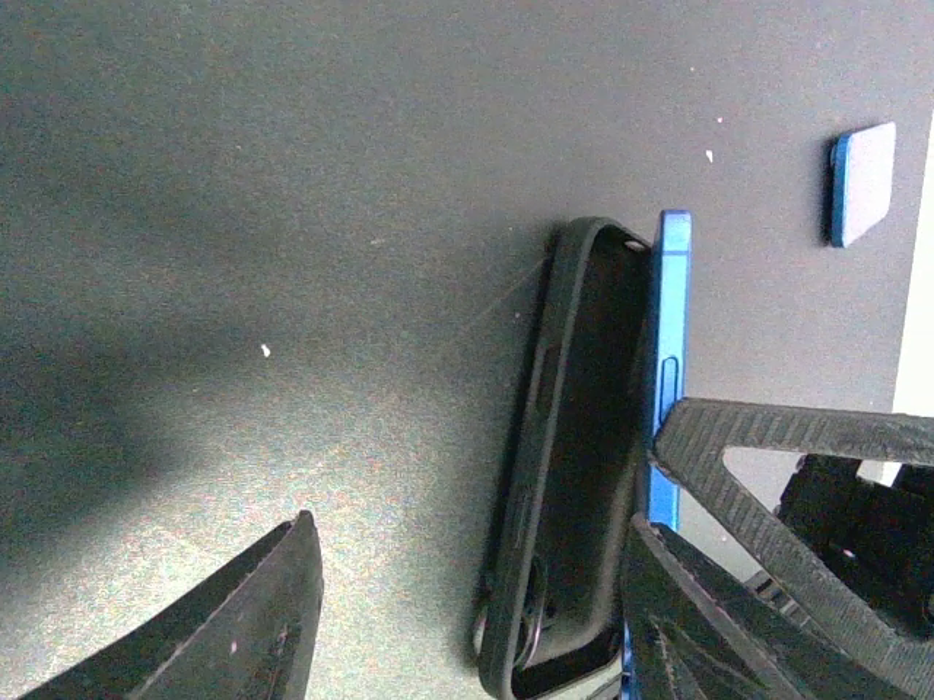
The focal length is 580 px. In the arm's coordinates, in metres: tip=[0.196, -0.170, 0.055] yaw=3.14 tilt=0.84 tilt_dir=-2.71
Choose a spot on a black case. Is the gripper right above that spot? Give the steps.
Black case: pixel (581, 451)
Going straight down, the gripper lands at: (320, 481)
Error right in the picture ≈ 0.096 m
Error up in the picture ≈ -0.012 m, ignoring height (the point only appears above the landing spot because of the viewpoint)
Picture right, in the arm's axes = (cos(yaw), sin(yaw)) = (cos(3.14), sin(3.14)) = (-1.000, 0.002)
Picture up, in the arm's axes = (-sin(yaw), cos(yaw)) = (-0.002, -1.000)
Move = error right · picture right + error up · picture up = 0.096 · (-1.000, 0.002) + (-0.012) · (-0.002, -1.000) = (-0.096, 0.012) m
New position = tip + move = (0.196, -0.170) + (-0.096, 0.012) = (0.100, -0.158) m
Distance to move = √((-0.096)² + 0.012²) = 0.097 m
Lined up (within 0.02 m)? 0.097 ≥ 0.02, so no
